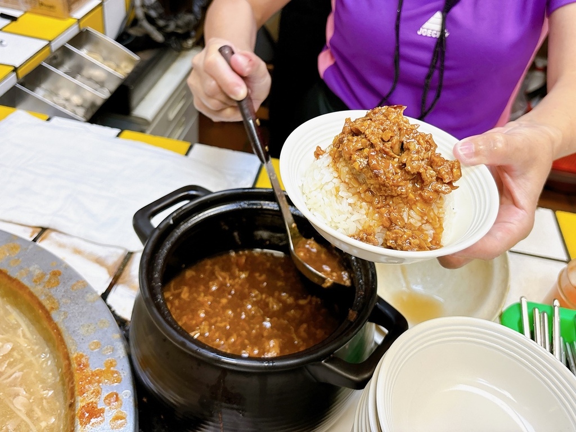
The depth at the white ceramic bowl at pixel (459, 201) is 44.4 cm.
Measured from the camera, the farther of the bowl of rice at pixel (386, 187) and the stainless steel tray at pixel (85, 70) is the stainless steel tray.
The spot at pixel (505, 53) is at a depth of 59.0 cm.
